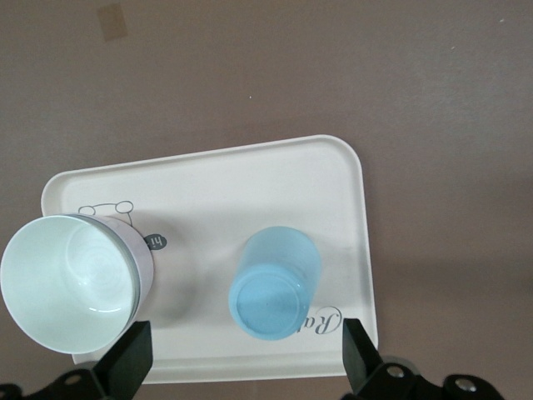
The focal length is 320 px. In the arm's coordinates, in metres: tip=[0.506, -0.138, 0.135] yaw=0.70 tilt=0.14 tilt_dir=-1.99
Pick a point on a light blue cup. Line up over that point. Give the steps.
Light blue cup: at (275, 283)
Going straight down, the gripper lands at: (264, 283)
Error right in the image ≈ 0.007 m
Error up in the image ≈ 0.001 m
Image right, in the arm's axes = (cos(yaw), sin(yaw)) = (cos(0.70), sin(0.70)) = (0.765, 0.644)
Image up, in the arm's axes = (-sin(yaw), cos(yaw)) = (-0.644, 0.765)
Move = error right · image right + error up · image up = 0.007 · (0.765, 0.644) + 0.001 · (-0.644, 0.765) = (0.005, 0.005) m
Goal = tip + move = (0.506, -0.138) + (0.005, 0.005) = (0.511, -0.133) m
Length of the move = √(0.005² + 0.005²) = 0.007 m
Lined up already (within 0.02 m)? 0.007 < 0.02, so yes
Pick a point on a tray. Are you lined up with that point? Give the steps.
Tray: at (196, 204)
Going straight down, the gripper lands at: (264, 283)
Error right in the image ≈ -0.075 m
Error up in the image ≈ 0.041 m
Image right, in the arm's axes = (cos(yaw), sin(yaw)) = (cos(0.70), sin(0.70)) = (0.765, 0.644)
Image up, in the arm's axes = (-sin(yaw), cos(yaw)) = (-0.644, 0.765)
Move = error right · image right + error up · image up = -0.075 · (0.765, 0.644) + 0.041 · (-0.644, 0.765) = (-0.084, -0.017) m
Goal = tip + move = (0.506, -0.138) + (-0.084, -0.017) = (0.422, -0.155) m
Length of the move = √((-0.084)² + (-0.017)²) = 0.086 m
Lined up (within 0.02 m)? 0.086 ≥ 0.02, so no
